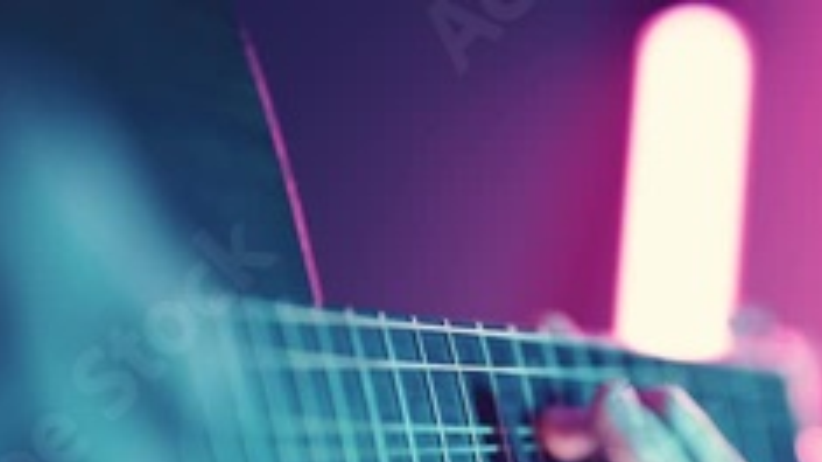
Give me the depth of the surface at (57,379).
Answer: 21.3 inches
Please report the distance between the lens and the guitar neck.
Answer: 24.9 inches
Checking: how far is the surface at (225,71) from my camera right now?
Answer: 23.4 inches
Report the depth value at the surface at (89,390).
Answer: 21.5 inches
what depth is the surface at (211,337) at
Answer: 22.4 inches
